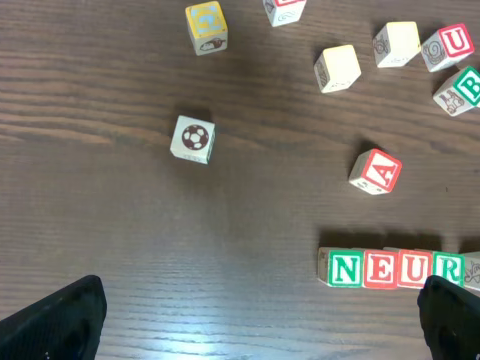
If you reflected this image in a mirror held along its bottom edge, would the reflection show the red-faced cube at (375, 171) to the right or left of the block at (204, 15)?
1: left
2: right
2
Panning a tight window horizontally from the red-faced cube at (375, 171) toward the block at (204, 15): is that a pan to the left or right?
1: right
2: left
2
